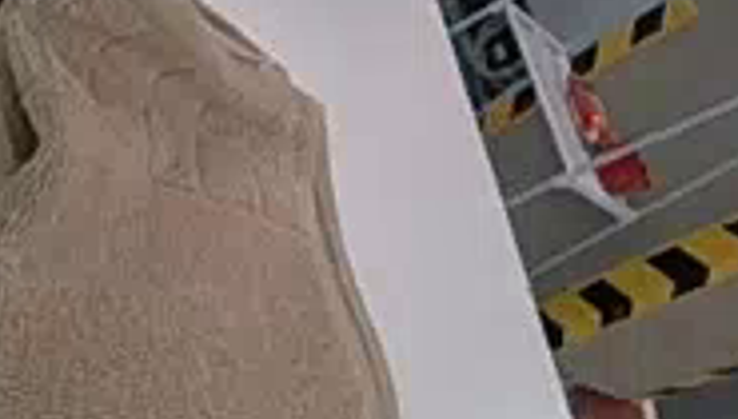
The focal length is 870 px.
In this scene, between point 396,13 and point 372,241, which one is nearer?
point 372,241

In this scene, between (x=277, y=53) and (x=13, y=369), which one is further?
(x=277, y=53)

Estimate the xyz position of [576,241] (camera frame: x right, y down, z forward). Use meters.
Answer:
(0.503, 0.078, 2.256)

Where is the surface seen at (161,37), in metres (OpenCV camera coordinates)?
(-0.075, -0.062, 0.304)

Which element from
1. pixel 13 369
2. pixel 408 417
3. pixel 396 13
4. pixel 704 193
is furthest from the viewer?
pixel 704 193

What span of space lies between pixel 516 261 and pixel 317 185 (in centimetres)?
25.4

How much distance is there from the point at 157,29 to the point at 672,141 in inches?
81.19

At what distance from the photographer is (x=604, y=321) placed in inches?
88.20

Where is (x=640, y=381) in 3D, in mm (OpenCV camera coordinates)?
(781, 503, 2699)

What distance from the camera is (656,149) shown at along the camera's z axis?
2.216 m

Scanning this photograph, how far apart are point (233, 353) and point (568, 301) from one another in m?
2.072

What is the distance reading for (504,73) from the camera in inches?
104.71

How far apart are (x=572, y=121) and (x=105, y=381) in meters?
1.949

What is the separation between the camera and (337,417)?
0.308 meters

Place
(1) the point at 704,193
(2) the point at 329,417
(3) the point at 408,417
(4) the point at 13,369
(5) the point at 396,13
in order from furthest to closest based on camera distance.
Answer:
(1) the point at 704,193
(5) the point at 396,13
(3) the point at 408,417
(2) the point at 329,417
(4) the point at 13,369

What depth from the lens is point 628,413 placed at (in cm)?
289.5

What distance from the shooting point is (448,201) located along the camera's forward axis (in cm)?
55.0

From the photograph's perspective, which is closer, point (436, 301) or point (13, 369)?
point (13, 369)

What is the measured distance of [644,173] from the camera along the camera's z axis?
205.1 cm

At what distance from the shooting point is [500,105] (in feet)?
8.475

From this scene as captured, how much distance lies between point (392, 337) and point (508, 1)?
1890 millimetres

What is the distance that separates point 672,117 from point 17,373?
221.5 cm

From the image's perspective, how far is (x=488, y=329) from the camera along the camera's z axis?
51.2 cm
